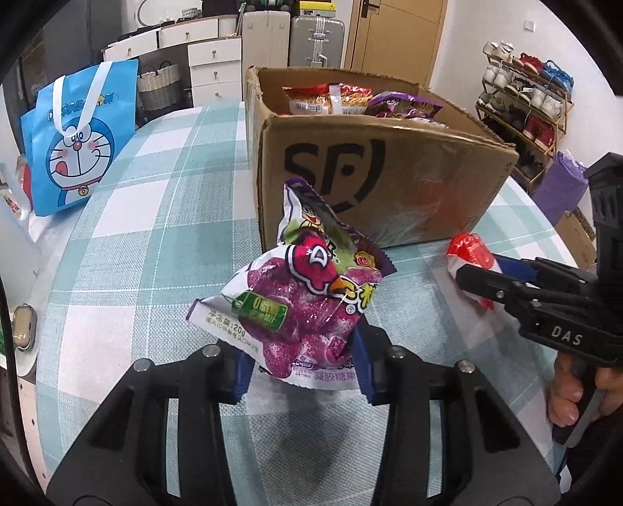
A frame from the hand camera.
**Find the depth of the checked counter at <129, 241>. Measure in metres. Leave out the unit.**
0.230

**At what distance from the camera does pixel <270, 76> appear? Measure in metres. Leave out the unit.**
0.256

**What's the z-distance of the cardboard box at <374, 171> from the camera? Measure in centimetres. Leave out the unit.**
16.0

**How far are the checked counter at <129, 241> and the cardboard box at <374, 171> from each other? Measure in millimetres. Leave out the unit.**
272

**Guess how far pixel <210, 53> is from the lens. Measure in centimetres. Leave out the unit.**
141.9

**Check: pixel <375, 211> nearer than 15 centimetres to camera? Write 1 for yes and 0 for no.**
0

